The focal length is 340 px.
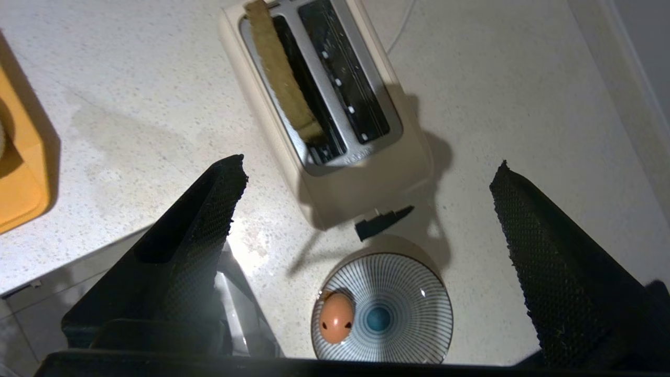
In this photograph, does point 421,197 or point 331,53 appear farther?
point 421,197

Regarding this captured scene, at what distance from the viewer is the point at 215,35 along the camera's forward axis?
1.442 ft

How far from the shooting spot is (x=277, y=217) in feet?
1.450

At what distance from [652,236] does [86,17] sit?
2.764 ft

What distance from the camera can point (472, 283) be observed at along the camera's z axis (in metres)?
0.471

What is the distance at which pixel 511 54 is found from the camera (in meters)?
0.491

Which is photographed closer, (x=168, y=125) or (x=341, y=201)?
(x=341, y=201)

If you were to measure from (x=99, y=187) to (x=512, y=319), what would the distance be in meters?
0.574

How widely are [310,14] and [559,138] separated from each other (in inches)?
16.32

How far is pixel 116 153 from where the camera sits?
1.378 feet

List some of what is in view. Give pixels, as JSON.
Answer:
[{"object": "bread", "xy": [283, 73]}]

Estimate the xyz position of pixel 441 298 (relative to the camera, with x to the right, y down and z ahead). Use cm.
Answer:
(13.9, 14.3, 44.1)

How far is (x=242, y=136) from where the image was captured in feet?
1.442

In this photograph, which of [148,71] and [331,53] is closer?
[331,53]

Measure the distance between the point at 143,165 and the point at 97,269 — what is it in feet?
0.467

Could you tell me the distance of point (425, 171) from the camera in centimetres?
29.9

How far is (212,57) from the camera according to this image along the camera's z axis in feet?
1.436

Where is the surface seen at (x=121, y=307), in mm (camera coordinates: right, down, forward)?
(-42, 23, 67)
